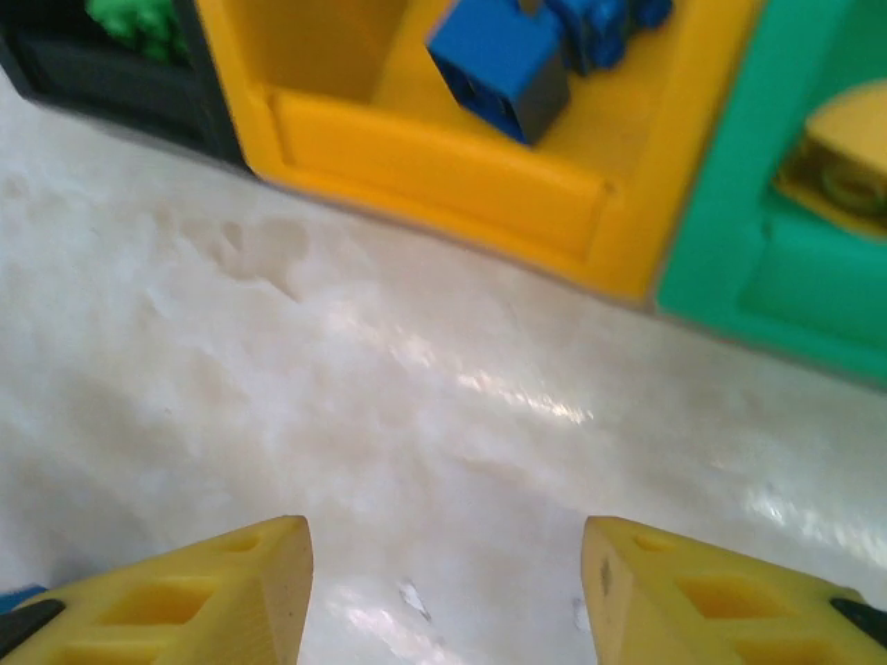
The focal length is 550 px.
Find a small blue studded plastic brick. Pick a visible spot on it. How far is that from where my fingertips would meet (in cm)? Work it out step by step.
Where the fingertips would meet: at (447, 544), depth ≈ 9.3 cm
Small blue studded plastic brick: at (496, 56), depth ≈ 13.8 cm
Ahead = object depth - fingertip depth = 13.8 - 9.3 = 4.5 cm
Right of the fingertips ≈ 1.3 cm
Down from the fingertips ≈ -10.7 cm
Total distance = sqrt(ahead^2 + right^2 + down^2) = sqrt(4.5^2 + 1.3^2 + (-10.7)^2) = 11.7 cm
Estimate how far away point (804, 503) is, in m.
0.135
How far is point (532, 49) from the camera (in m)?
0.136
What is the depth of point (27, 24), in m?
0.193
